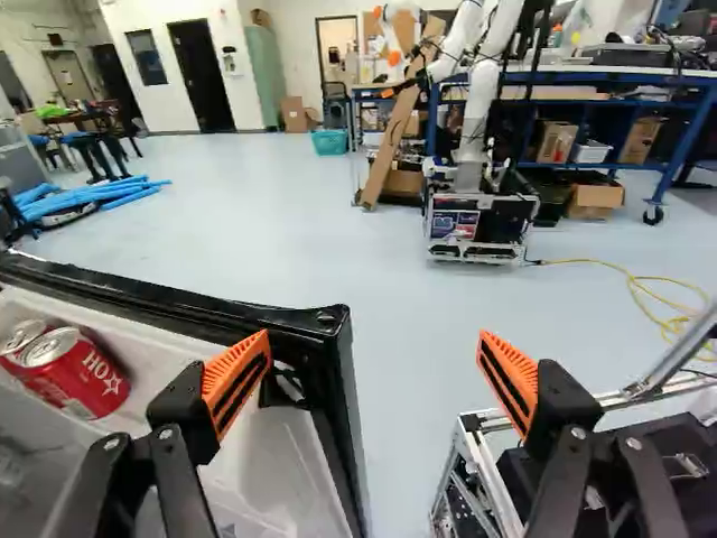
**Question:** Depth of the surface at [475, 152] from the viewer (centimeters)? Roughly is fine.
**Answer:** 144 centimetres

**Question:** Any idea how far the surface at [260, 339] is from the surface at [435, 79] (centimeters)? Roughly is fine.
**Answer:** 154 centimetres

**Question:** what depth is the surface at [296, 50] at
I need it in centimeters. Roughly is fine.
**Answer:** 579 centimetres

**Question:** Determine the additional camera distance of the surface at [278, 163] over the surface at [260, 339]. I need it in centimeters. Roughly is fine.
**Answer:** 362 centimetres

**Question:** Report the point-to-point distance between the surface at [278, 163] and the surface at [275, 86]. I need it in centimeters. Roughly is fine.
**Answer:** 350 centimetres

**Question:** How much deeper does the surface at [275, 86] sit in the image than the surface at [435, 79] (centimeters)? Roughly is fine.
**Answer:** 464 centimetres

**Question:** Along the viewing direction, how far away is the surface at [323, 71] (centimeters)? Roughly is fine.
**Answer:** 597 centimetres

